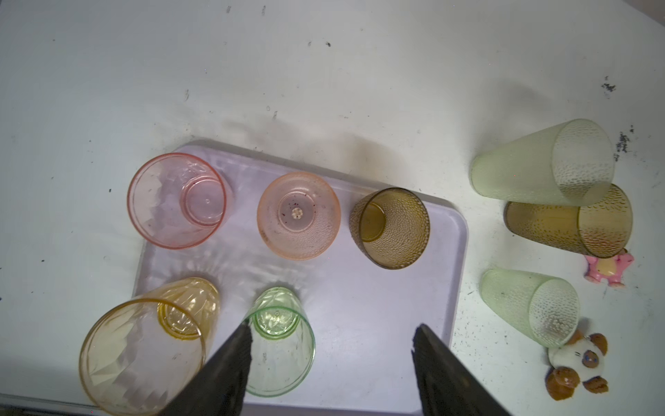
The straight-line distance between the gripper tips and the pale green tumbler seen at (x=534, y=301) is 28.0 cm.
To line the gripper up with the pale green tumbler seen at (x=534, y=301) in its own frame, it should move 22.5 cm right and 11.7 cm down.
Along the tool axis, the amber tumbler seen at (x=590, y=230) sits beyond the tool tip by 17.8 cm.
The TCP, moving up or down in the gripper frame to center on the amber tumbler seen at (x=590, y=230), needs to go 7.0 cm down.
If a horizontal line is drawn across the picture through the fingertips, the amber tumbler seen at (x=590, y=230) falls above it.
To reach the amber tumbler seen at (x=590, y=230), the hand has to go right.
